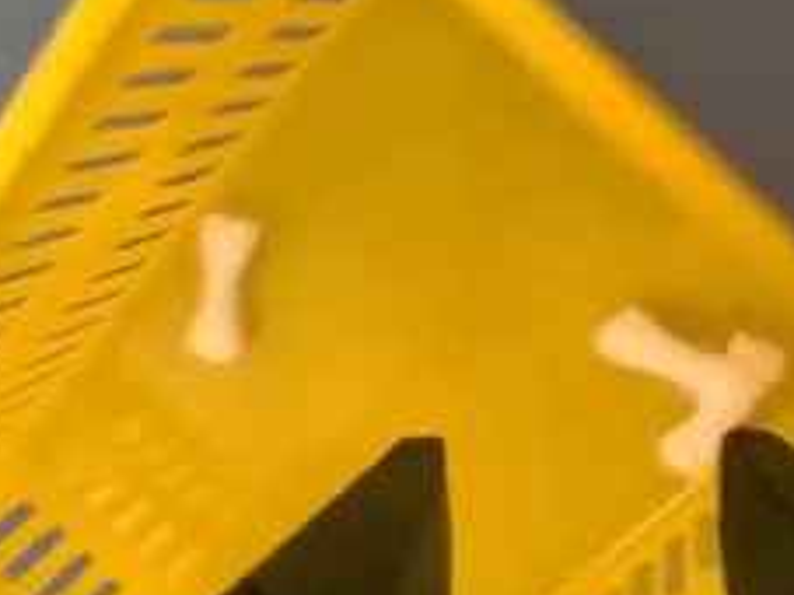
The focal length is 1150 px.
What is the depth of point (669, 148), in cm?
10.9
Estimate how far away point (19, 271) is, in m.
0.149
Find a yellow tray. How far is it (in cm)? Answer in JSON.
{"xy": [309, 71], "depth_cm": 17.0}
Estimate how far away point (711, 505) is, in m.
0.172
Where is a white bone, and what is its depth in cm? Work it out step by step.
Location: (222, 229)
Endpoints: (215, 363), (230, 216)
Span in pixels = √((230 - 215)² + (363 - 216)²) = 148 px
Real span ≈ 2.5 cm
Distance = focal length · real span / span in pixels = 1150 · 2.5 / 148 = 19.4 cm
